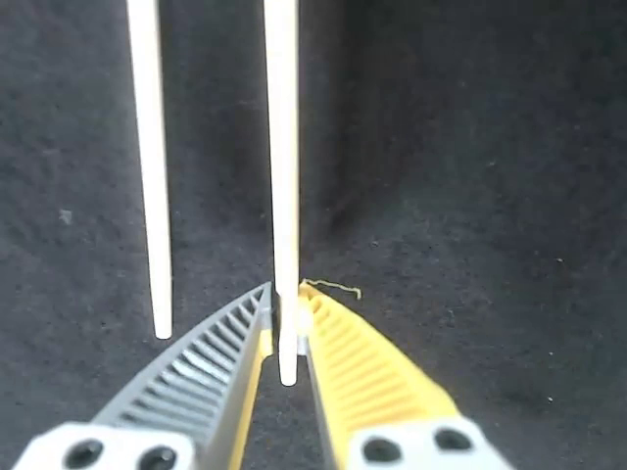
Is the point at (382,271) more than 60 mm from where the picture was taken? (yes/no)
yes
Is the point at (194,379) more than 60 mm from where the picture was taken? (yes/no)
yes
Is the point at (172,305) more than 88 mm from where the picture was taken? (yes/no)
yes
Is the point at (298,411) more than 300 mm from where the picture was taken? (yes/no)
no
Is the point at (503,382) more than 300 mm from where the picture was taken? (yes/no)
no
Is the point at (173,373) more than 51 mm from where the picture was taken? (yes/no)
yes
